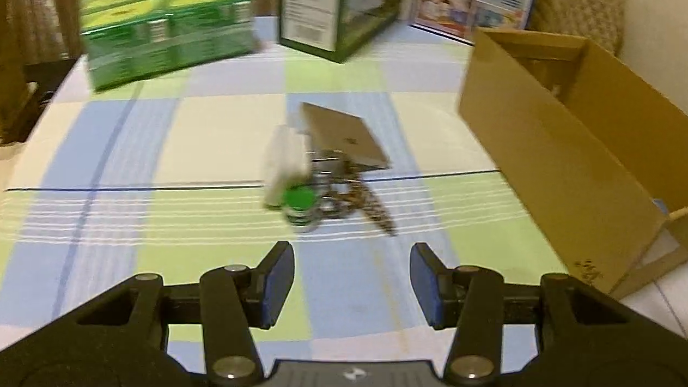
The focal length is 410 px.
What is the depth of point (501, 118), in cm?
45.0
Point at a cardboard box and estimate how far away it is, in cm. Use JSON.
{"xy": [577, 154], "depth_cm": 33.2}
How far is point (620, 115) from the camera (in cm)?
49.0
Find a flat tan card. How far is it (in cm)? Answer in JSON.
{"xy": [346, 135], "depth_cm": 44.4}
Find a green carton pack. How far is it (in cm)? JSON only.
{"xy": [166, 26], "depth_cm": 50.9}
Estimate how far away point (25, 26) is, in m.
1.23
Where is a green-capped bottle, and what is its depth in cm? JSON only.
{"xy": [300, 207], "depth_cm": 35.7}
